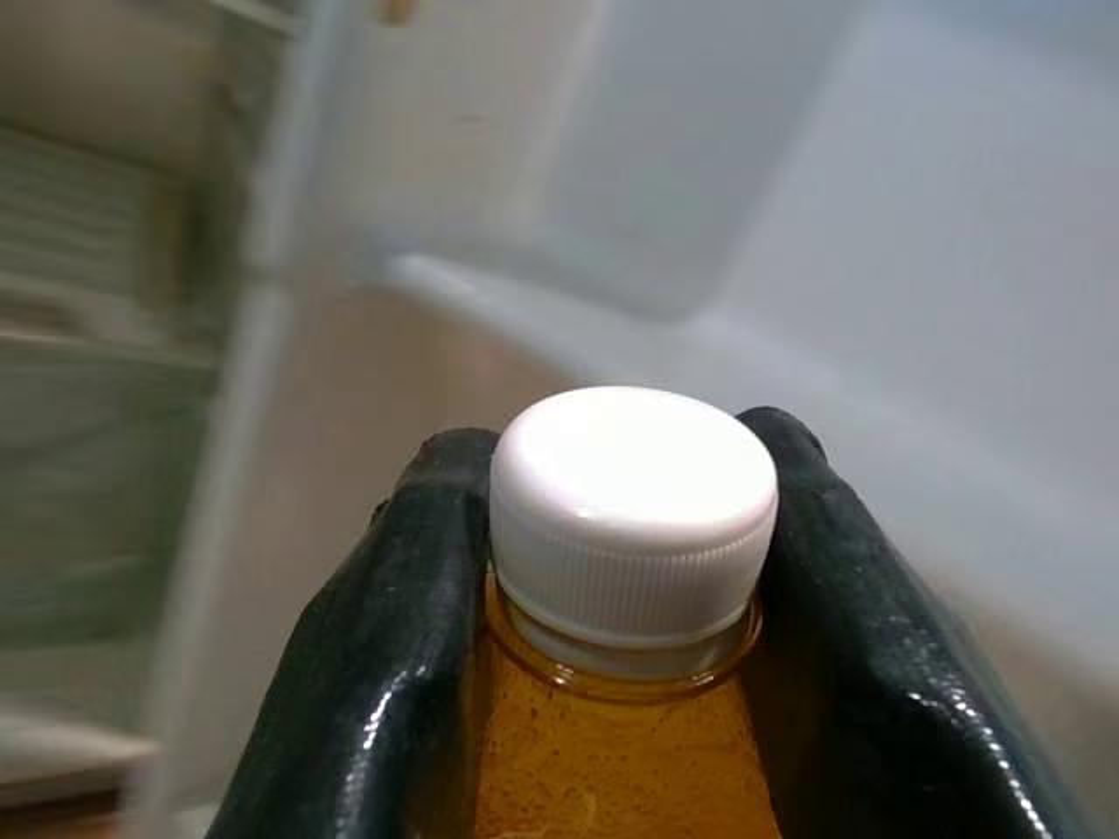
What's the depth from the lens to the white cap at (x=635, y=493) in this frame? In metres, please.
Estimated at 0.063 m.
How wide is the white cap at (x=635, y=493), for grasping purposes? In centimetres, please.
It measures about 2.6 cm.
